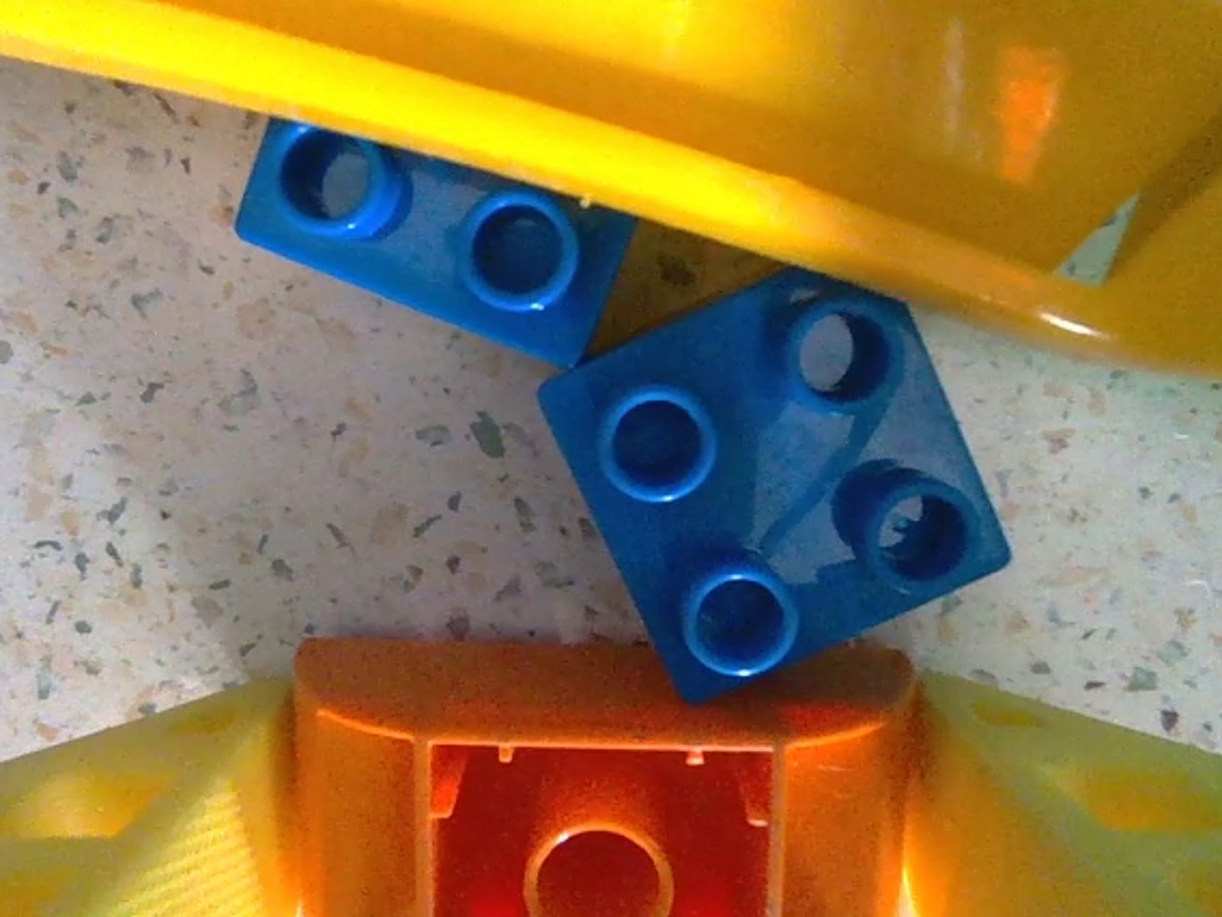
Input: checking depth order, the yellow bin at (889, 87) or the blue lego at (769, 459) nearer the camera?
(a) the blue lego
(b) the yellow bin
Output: b
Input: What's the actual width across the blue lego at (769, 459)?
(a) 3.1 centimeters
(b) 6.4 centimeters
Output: a
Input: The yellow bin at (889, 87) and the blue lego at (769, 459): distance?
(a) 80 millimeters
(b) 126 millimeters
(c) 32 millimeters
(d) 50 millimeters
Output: c
